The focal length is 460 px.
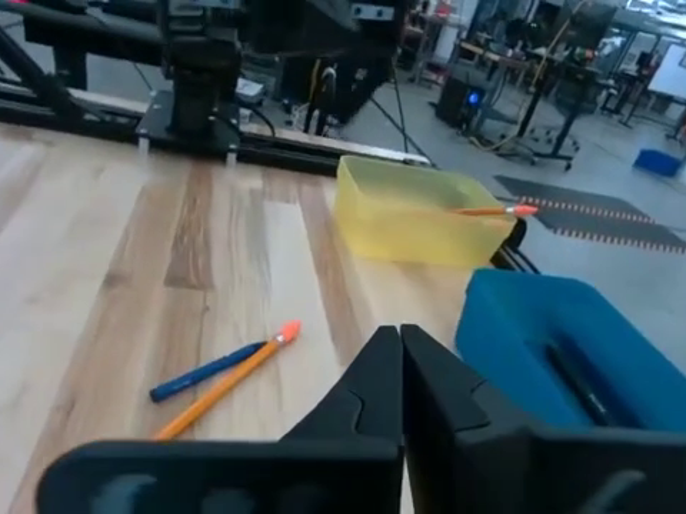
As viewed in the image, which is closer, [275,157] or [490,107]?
[275,157]

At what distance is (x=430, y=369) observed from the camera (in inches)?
3.14

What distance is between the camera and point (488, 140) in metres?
4.66

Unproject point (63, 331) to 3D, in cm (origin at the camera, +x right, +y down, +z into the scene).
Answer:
(-18.3, 4.9, 30.2)

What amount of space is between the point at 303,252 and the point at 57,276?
213mm

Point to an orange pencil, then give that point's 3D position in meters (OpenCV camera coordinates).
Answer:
(498,212), at (0.174, -0.050, 0.518)

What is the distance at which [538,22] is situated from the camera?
4.23m

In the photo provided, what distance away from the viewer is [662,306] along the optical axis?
100.68 inches

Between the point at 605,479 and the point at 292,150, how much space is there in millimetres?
667

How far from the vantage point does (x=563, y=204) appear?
367.2 cm

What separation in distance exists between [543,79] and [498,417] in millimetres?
4832

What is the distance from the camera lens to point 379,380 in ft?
0.24

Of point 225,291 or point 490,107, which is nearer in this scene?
point 225,291

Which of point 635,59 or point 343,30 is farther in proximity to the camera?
point 635,59

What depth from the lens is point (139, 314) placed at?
334 mm

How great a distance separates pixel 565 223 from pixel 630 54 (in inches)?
136.26

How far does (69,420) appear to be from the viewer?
251 mm

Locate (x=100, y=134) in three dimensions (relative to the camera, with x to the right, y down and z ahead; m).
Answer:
(-0.298, -0.150, 0.570)
